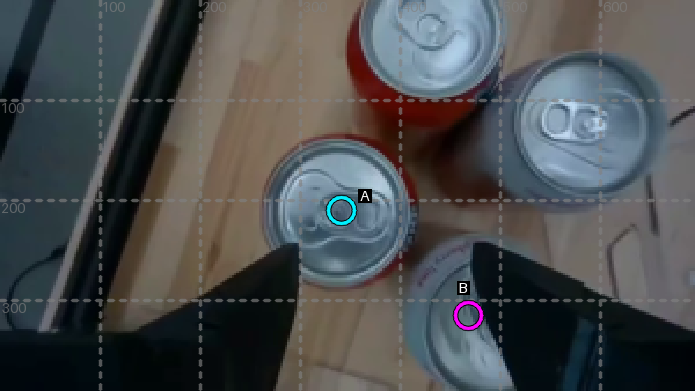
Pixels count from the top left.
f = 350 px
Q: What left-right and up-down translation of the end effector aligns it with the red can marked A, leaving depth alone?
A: 1.3 centimetres left, then 0.8 centimetres up
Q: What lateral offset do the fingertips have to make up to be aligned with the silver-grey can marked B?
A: 3.2 centimetres right
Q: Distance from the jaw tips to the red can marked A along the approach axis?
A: 2.2 centimetres
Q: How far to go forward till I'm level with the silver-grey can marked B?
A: 0.7 centimetres
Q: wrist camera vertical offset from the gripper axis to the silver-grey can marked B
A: 2.6 centimetres down
